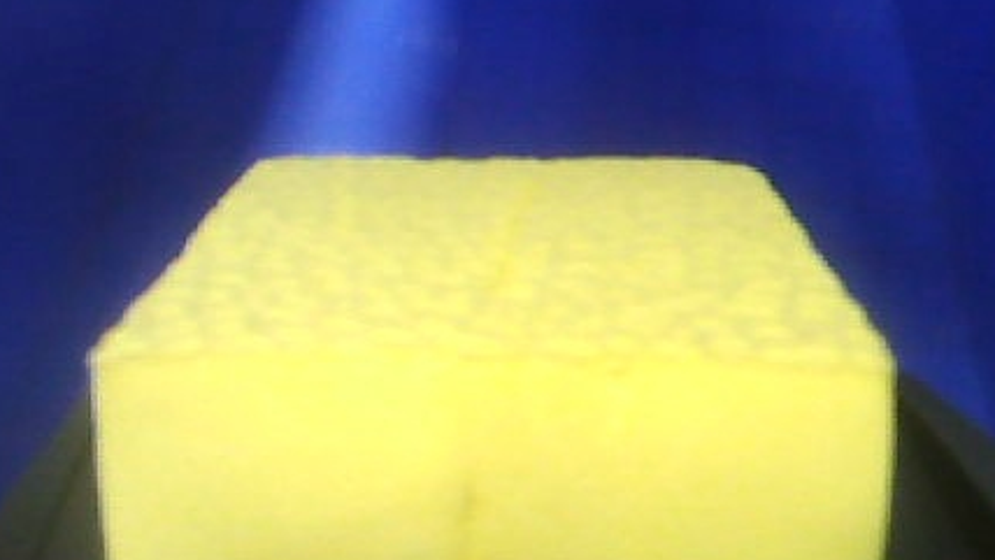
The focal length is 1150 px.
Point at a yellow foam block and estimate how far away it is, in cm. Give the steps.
Location: (489, 435)
Edges: (94, 446), (893, 446)
Apparent size = 893 - 94 = 799 px
Physical size ~ 5.6 cm
Depth = focal length * physical size / apparent size = 1150 * 5.6 / 799 = 8.1 cm
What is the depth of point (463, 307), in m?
0.083
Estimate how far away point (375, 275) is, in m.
0.087
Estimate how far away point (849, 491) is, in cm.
8.2
